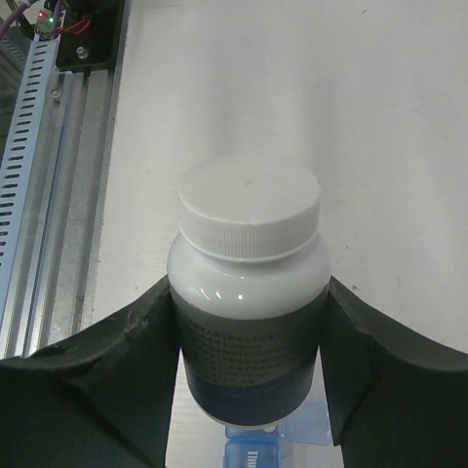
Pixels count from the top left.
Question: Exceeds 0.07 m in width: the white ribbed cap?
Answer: no

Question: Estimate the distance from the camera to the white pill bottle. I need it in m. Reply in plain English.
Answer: The white pill bottle has a depth from the camera of 0.098 m.

